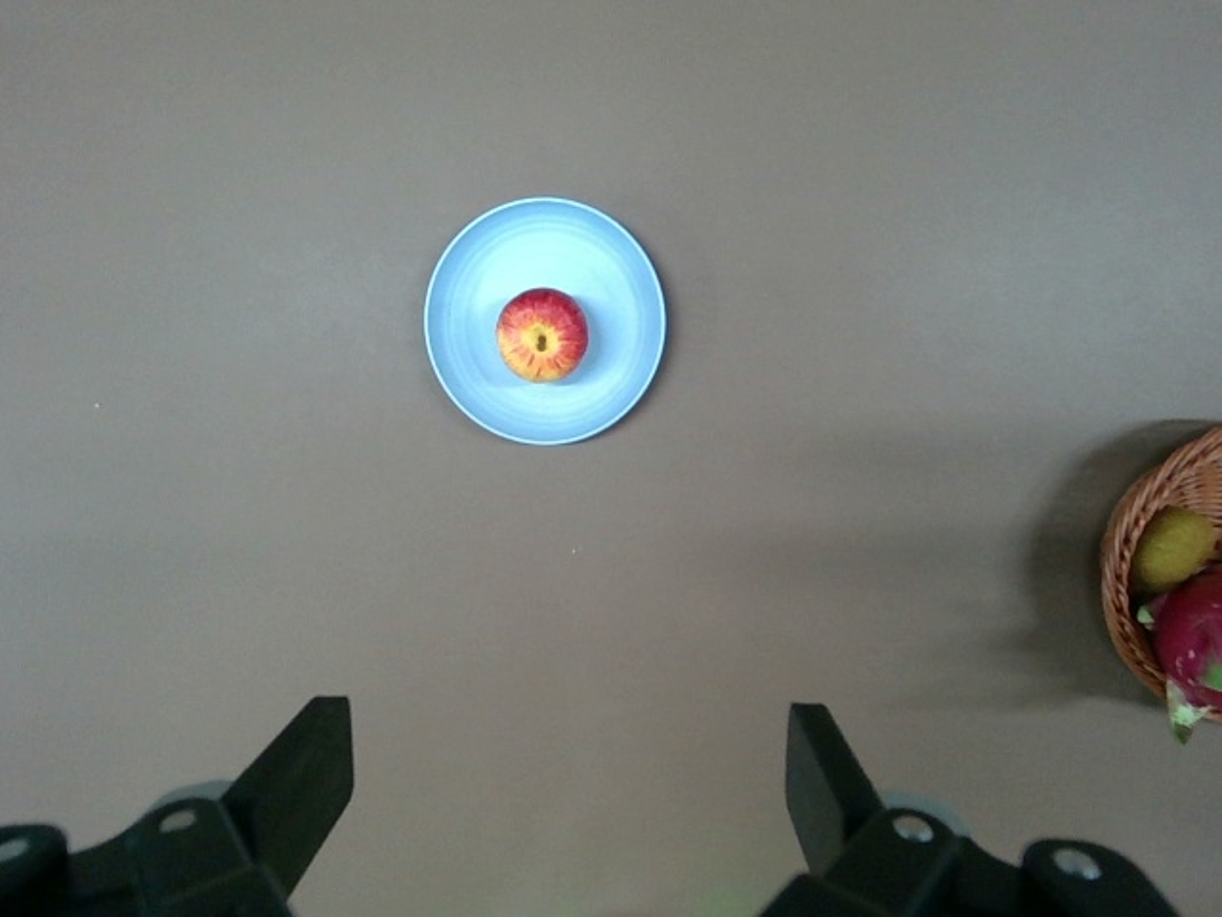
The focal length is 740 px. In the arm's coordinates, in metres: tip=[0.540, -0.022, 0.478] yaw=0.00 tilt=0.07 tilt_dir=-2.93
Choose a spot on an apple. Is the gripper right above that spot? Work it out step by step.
Apple: pixel (541, 325)
Spot straight below the gripper: (643, 482)
Error right in the picture ≈ -0.074 m
Error up in the picture ≈ 0.129 m
Picture right, in the arm's axes = (cos(yaw), sin(yaw)) = (cos(0.00), sin(0.00)) = (1.000, 0.000)
Picture up, in the arm's axes = (-sin(yaw), cos(yaw)) = (0.000, 1.000)
Move = error right × picture right + error up × picture up = -0.074 × (1.000, 0.000) + 0.129 × (0.000, 1.000) = (-0.074, 0.129) m
New position = tip + move = (0.540, -0.022) + (-0.074, 0.129) = (0.466, 0.107) m
Length of the move = √((-0.074)² + 0.129²) = 0.149 m
Lined up (within 0.02 m)? 0.149 ≥ 0.02, so no
